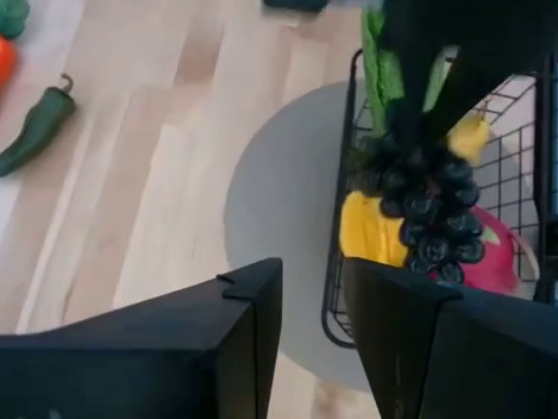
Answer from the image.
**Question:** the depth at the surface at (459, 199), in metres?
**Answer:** Looks like 0.238 m.

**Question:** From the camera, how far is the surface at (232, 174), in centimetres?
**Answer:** I'd estimate 47.1 cm.

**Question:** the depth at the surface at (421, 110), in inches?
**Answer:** Approximately 8.5 in.

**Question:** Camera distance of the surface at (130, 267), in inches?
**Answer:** 17.1 in, roughly.

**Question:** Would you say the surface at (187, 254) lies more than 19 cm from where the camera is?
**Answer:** Yes

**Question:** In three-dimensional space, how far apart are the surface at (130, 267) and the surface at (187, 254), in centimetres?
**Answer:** 6.5 cm

